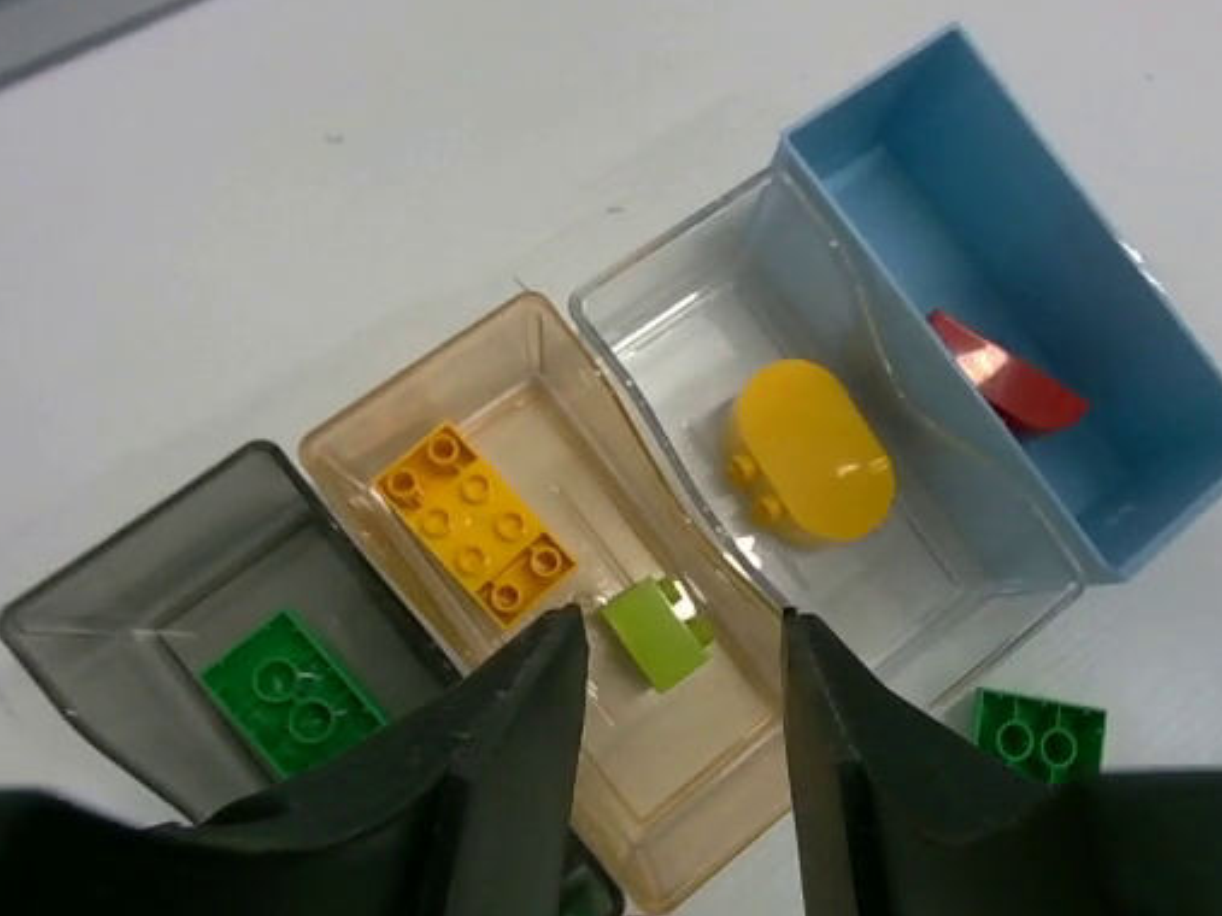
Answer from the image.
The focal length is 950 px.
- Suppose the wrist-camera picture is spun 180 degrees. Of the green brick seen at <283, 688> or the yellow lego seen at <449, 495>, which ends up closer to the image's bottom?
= the yellow lego
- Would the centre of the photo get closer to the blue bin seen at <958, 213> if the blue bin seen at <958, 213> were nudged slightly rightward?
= no
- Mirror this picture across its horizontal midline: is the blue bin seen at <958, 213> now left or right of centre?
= right
